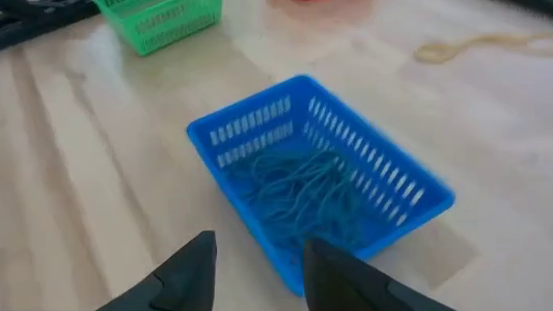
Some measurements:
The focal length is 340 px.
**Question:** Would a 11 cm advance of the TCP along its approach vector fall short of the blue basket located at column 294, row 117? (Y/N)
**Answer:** Y

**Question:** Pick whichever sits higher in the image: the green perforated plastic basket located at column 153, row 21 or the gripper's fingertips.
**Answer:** In the image, the green perforated plastic basket located at column 153, row 21 appears higher than the gripper's fingertips.

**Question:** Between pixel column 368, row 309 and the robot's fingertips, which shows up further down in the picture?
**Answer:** In the picture, pixel column 368, row 309 appears further down.

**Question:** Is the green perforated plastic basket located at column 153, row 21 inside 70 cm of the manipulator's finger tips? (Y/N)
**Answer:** Y

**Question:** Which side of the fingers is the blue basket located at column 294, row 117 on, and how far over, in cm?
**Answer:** I'd say 4.6 cm to the right.

